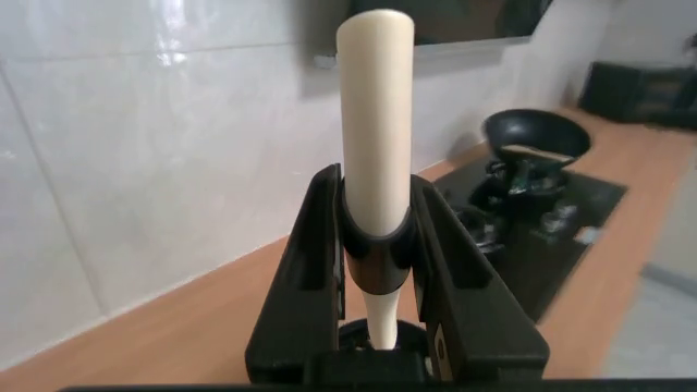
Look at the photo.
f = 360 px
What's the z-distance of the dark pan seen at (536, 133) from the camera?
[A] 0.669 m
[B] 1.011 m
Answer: [B] 1.011 m
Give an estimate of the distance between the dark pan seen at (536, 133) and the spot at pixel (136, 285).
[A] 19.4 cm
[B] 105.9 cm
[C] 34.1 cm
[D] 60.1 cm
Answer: [B] 105.9 cm
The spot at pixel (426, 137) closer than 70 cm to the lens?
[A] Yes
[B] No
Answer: [B] No
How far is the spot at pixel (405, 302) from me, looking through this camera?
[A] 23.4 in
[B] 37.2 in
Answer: [A] 23.4 in
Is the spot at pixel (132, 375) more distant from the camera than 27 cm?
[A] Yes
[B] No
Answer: [A] Yes
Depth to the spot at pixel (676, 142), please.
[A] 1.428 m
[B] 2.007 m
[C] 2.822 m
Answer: [A] 1.428 m
